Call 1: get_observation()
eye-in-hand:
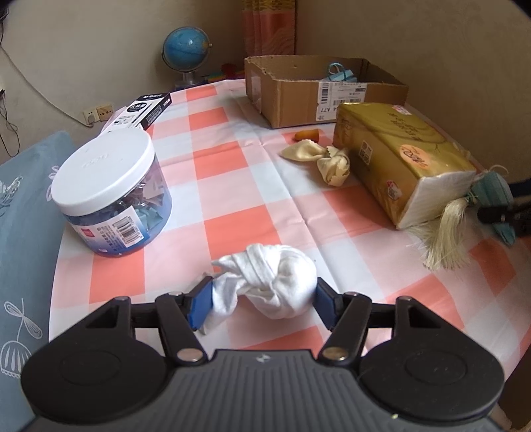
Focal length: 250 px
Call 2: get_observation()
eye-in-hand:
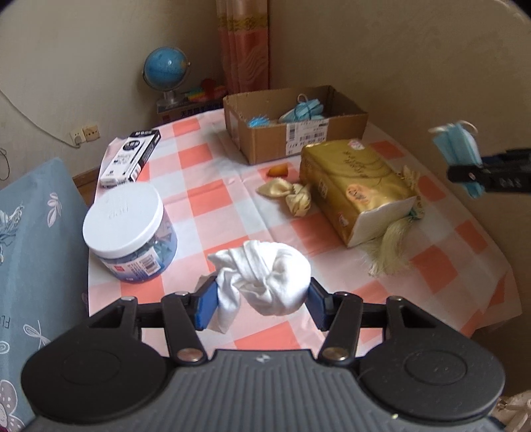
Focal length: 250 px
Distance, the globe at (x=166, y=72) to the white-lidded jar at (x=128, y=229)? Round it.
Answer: The distance is about 0.95m.
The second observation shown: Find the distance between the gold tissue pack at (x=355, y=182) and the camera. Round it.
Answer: Close to 0.26m.
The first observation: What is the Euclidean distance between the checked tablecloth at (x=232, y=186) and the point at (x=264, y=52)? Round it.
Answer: Somewhere around 0.75m.
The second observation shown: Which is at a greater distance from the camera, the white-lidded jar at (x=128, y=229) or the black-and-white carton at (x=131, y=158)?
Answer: Probably the black-and-white carton.
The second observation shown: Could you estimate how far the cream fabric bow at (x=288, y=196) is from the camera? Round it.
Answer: Close to 0.31m.
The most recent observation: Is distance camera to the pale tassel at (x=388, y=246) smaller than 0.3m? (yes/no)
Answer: yes
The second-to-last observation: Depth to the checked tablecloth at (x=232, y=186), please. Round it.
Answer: The checked tablecloth at (x=232, y=186) sits about 0.24m away.
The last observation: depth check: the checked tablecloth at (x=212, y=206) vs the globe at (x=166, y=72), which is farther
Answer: the globe
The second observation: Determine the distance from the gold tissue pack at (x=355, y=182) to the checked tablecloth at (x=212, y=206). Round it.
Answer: Just about 0.18m.
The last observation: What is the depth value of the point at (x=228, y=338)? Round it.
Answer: Depth: 0.22m.
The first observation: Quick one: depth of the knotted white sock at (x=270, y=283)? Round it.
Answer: Depth: 0.13m.
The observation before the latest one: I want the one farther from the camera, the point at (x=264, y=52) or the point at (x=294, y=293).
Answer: The point at (x=264, y=52), by depth.
